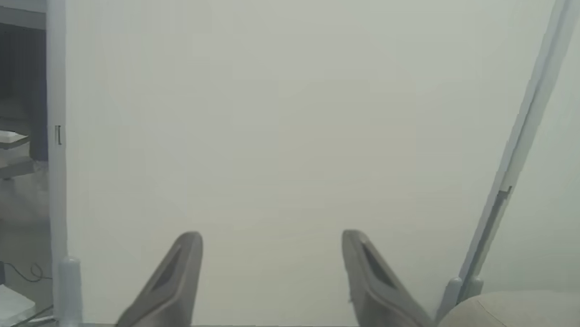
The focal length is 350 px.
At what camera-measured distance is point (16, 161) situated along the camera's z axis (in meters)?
1.292

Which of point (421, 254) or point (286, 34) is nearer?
point (286, 34)

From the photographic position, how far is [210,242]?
702 millimetres

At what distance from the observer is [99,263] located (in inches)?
25.88

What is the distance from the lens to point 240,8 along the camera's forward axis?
60.4 cm

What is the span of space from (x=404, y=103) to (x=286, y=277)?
0.450m

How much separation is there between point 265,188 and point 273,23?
0.996 feet

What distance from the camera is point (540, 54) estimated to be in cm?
78.8

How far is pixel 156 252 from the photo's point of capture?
2.230ft

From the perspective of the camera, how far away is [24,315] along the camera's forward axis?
0.760m

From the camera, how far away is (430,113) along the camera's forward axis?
75.6 centimetres

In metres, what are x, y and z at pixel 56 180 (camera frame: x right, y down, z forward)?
(-0.411, 0.029, 0.595)

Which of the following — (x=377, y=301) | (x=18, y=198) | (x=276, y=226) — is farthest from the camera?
(x=18, y=198)

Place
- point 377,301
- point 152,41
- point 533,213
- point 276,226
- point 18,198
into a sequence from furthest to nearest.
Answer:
point 18,198
point 533,213
point 276,226
point 152,41
point 377,301

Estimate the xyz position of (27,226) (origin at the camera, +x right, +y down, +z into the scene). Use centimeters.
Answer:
(-93.2, 22.3, 117.6)

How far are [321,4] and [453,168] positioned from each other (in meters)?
0.462

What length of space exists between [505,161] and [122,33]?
2.793 feet

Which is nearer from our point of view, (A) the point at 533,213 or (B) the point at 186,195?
(B) the point at 186,195

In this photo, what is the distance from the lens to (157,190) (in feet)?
2.131

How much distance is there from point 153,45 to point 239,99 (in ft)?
0.545

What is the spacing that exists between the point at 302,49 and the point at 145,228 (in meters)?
0.449

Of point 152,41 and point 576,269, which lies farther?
point 576,269

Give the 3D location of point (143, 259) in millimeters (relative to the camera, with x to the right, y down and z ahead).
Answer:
(-295, 194, 680)
